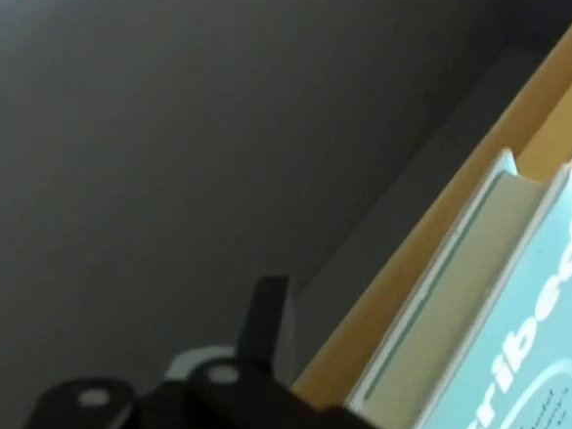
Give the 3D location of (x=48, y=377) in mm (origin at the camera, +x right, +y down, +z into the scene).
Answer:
(-142, 98, 444)

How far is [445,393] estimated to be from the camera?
0.683 feet

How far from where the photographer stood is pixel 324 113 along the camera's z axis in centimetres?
55.9

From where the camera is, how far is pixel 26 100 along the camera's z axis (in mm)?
371

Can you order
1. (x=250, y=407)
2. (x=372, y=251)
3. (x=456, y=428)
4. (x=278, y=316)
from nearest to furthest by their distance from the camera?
1. (x=250, y=407)
2. (x=278, y=316)
3. (x=456, y=428)
4. (x=372, y=251)

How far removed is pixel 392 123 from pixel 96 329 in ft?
1.040

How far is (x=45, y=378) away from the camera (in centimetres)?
44.3

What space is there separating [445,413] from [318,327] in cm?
38.7

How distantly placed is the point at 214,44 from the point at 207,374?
1.185 feet

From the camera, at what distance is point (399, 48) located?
1.970ft

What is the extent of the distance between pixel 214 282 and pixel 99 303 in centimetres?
10.0

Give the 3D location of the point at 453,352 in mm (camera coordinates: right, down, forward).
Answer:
(50, 42, 212)

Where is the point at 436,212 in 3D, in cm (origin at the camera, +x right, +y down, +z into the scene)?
(7.5, -0.1, 35.0)

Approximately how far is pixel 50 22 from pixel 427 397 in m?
0.268

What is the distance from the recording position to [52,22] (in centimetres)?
36.7

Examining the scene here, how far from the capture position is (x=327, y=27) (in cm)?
52.3

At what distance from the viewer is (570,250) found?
25.0 cm

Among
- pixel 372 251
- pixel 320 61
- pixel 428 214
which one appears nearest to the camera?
pixel 428 214

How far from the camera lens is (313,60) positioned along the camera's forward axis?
52.5 cm

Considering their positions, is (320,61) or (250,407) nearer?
(250,407)

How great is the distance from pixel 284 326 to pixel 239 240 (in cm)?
40.1

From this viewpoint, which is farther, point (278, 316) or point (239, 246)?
point (239, 246)

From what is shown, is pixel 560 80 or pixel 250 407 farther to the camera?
pixel 560 80
